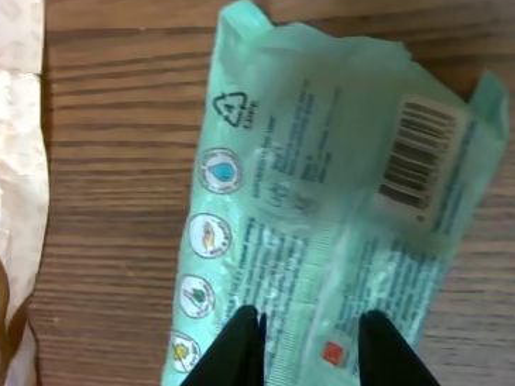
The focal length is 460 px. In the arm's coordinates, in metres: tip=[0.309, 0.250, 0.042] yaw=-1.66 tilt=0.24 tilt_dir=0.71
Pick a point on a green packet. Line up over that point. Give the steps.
Green packet: pixel (329, 181)
Going straight down, the gripper lands at: (333, 299)
Error right in the image ≈ -0.001 m
Error up in the image ≈ 0.029 m
Image right, in the arm's axes = (cos(yaw), sin(yaw)) = (cos(-1.66), sin(-1.66)) = (-0.089, -0.996)
Image up, in the arm's axes = (-sin(yaw), cos(yaw)) = (0.996, -0.089)
Move = error right × image right + error up × image up = -0.001 × (-0.089, -0.996) + 0.029 × (0.996, -0.089) = (0.029, -0.002) m
New position = tip + move = (0.309, 0.250) + (0.029, -0.002) = (0.338, 0.248) m
Length of the move = √(0.029² + (-0.002)²) = 0.029 m
Lined up before moving (within 0.02 m)? 0.029 ≥ 0.02, so no
